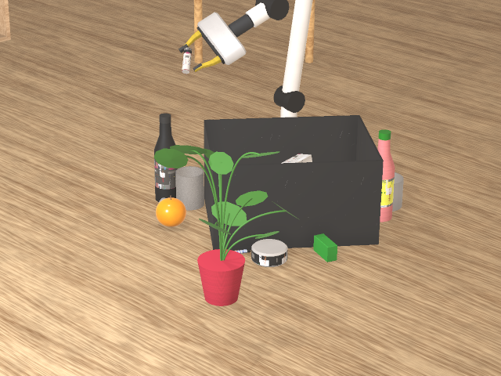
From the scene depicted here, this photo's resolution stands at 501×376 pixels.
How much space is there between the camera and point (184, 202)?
3.142 m

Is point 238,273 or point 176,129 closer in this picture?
point 238,273

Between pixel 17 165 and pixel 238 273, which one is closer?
pixel 238 273

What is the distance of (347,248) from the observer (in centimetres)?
295.9

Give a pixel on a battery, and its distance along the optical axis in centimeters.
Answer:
[186, 60], 327.3 centimeters

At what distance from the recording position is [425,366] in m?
2.487

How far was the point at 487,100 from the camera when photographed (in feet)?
12.818

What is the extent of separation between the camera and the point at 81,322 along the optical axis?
263.4 cm

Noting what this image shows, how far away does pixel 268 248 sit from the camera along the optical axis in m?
2.879

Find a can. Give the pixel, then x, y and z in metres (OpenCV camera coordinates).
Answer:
[269, 253], at (0.044, 0.151, 2.857)

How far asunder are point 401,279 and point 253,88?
133.3 cm

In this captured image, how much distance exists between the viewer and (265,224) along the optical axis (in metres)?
2.926

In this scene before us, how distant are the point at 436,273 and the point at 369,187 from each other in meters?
0.256

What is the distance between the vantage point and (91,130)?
143.55 inches

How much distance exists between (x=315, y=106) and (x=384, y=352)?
4.712 ft

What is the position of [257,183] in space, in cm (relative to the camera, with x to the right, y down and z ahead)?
(1.7, -1.0, 288.0)

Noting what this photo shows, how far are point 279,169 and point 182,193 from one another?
0.360 m

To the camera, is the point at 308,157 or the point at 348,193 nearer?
the point at 348,193

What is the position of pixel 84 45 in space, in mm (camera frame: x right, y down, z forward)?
(-589, -505, 4389)
